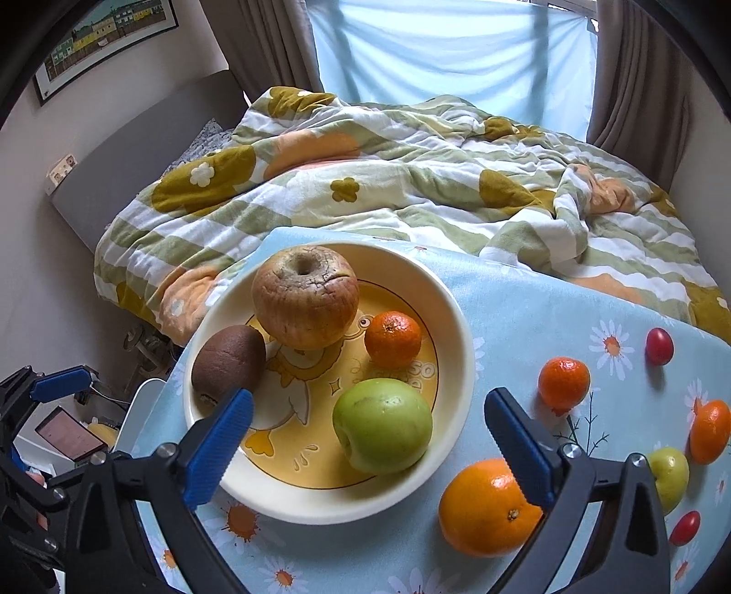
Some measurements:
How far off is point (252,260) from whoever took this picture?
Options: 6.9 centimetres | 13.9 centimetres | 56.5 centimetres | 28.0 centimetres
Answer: 28.0 centimetres
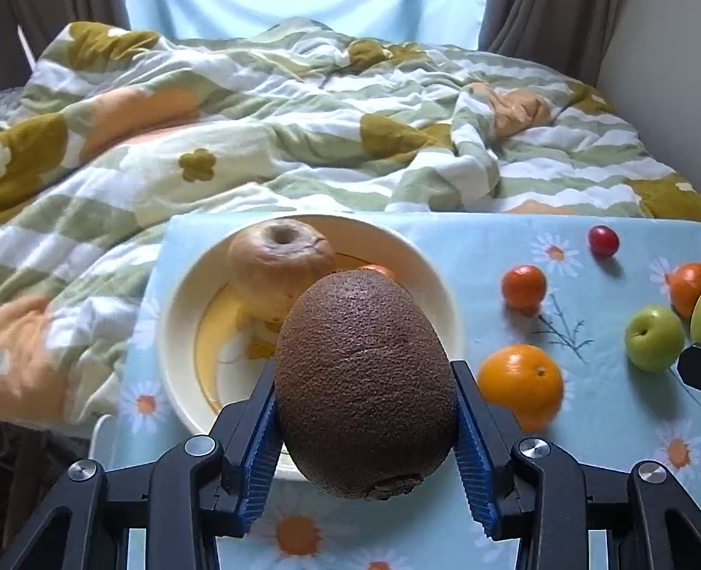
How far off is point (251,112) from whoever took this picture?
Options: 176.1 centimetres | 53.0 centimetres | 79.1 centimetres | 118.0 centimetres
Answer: 79.1 centimetres
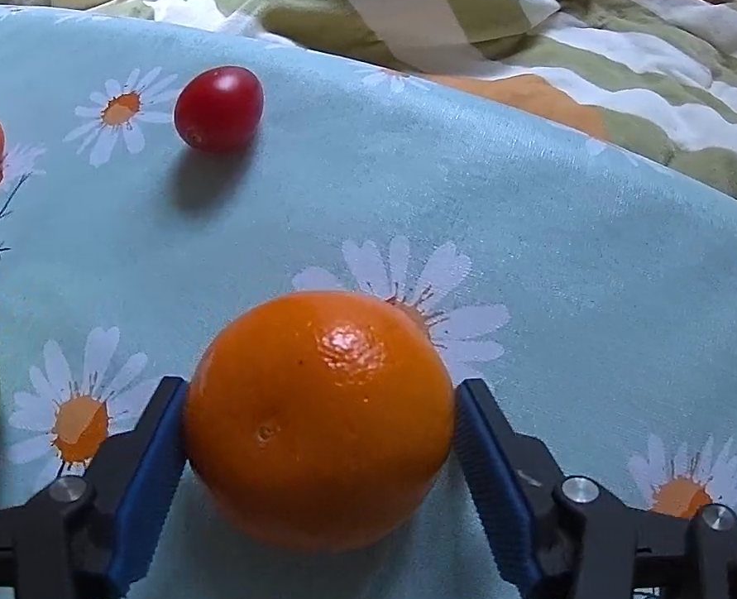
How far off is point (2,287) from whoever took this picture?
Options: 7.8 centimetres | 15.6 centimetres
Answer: 15.6 centimetres
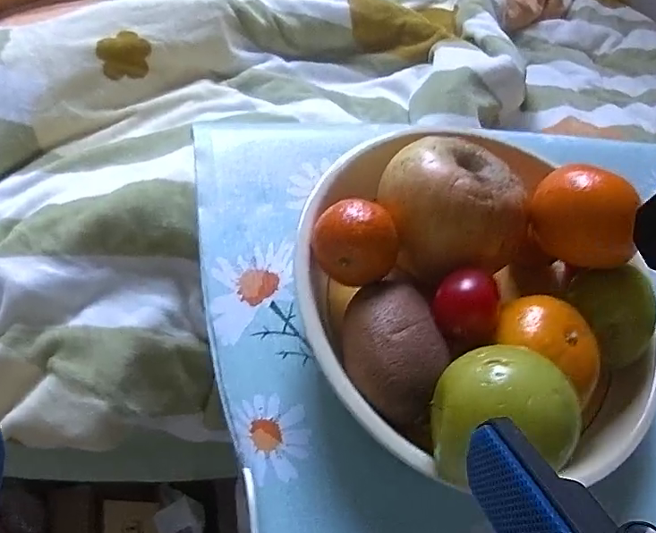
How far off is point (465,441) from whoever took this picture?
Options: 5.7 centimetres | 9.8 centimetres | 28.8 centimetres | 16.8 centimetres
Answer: 16.8 centimetres
